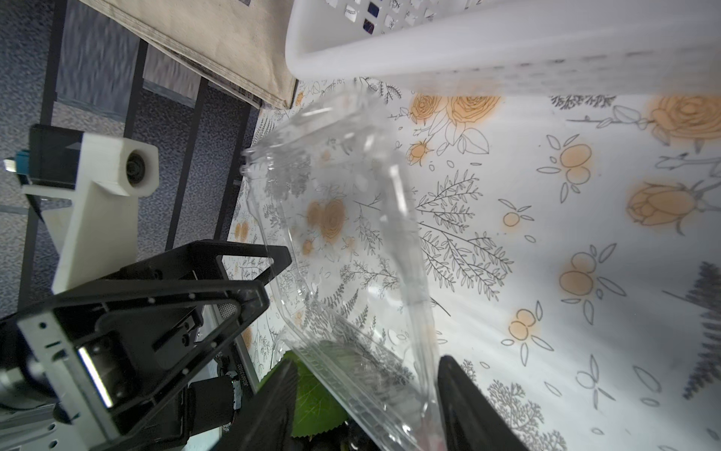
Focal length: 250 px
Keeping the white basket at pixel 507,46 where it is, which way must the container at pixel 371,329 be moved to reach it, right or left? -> Right
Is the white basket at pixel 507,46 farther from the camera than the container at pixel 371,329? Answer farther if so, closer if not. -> Closer
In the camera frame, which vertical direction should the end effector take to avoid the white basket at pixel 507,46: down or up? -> Down
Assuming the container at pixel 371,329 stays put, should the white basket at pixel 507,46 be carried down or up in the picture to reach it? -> Down
